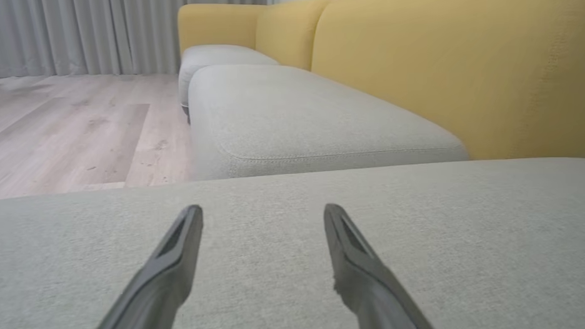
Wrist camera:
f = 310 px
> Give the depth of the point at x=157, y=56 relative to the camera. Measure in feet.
The z-distance from the camera to the point at x=157, y=56 is 10.6 feet.
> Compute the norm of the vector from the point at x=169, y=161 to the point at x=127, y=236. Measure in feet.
The point at x=169, y=161 and the point at x=127, y=236 are 3.6 feet apart.
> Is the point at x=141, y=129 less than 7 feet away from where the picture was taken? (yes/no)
yes
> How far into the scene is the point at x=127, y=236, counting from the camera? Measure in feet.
The camera depth at the point at x=127, y=236 is 0.8 feet.
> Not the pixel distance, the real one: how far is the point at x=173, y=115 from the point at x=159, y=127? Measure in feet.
The actual distance between the point at x=173, y=115 and the point at x=159, y=127 is close to 0.9 feet.
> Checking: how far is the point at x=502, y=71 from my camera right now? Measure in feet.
The camera sees the point at x=502, y=71 at a depth of 2.2 feet.
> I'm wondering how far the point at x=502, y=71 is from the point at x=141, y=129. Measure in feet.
Measured point to point, the point at x=141, y=129 and the point at x=502, y=71 are 5.1 feet apart.
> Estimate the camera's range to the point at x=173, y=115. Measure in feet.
The estimated depth of the point at x=173, y=115 from the camera is 6.2 feet.
